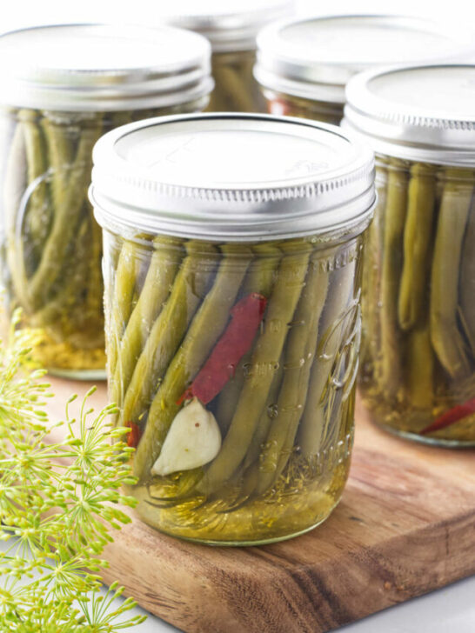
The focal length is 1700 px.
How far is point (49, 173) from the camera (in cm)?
68.2
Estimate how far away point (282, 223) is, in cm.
54.1
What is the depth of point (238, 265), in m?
0.546
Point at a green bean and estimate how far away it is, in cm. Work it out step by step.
Position in the image: (260, 367)
Edge pixels: (210, 492), (304, 243)
Span in the image = √((304 - 210)² + (492 - 243)²) = 266 px
Physical span ≈ 8.8 cm
Distance = focal length · physical span / span in the image = 1700 · 8.8 / 266 = 56.2 cm
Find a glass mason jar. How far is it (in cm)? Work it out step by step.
Position in the image: (233, 316)
Edge pixels: (230, 115), (240, 543)
Span in the image = √((240 - 230)² + (543 - 115)²) = 428 px
Physical span ≈ 14.3 cm
Distance = focal length · physical span / span in the image = 1700 · 14.3 / 428 = 56.8 cm
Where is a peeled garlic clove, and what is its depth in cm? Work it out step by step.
Position in the image: (189, 441)
Edge pixels: (162, 476), (210, 412)
Span in the image = √((210 - 162)² + (476 - 412)²) = 80 px
Physical span ≈ 2.7 cm
Distance = focal length · physical span / span in the image = 1700 · 2.7 / 80 = 57.4 cm
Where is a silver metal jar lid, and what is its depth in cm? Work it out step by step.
Position in the image: (230, 176)
Edge pixels: (92, 176), (371, 179)
Span in the image = √((371 - 92)² + (179 - 176)²) = 279 px
Physical span ≈ 9.2 cm
Distance = focal length · physical span / span in the image = 1700 · 9.2 / 279 = 56.1 cm
